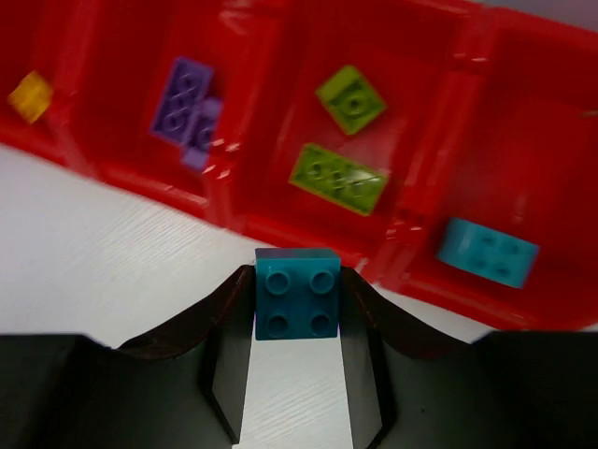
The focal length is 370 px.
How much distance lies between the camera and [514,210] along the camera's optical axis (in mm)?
270

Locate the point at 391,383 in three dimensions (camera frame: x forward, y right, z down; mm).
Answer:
(61, 16, 27)

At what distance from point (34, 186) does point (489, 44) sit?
0.380 meters

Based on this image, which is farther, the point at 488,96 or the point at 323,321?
the point at 488,96

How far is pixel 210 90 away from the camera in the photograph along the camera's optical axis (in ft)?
0.977

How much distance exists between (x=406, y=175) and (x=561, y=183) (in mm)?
139

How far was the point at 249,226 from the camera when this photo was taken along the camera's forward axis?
26.5 cm

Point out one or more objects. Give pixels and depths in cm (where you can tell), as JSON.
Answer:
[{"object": "orange-yellow brick", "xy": [31, 96], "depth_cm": 30.5}, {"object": "small cyan brick", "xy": [297, 297], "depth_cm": 13.6}, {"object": "red tray", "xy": [430, 84]}]

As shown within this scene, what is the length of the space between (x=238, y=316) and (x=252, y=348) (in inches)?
8.77

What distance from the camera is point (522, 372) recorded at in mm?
31

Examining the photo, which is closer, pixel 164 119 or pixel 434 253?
pixel 434 253

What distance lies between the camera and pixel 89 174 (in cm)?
28.5

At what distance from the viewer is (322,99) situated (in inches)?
10.53

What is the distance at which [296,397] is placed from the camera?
310 millimetres

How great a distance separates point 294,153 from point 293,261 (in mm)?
174

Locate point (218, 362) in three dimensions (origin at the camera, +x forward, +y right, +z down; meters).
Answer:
(0.082, -0.017, 0.031)

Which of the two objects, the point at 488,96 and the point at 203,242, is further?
the point at 203,242

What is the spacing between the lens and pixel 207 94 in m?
0.293
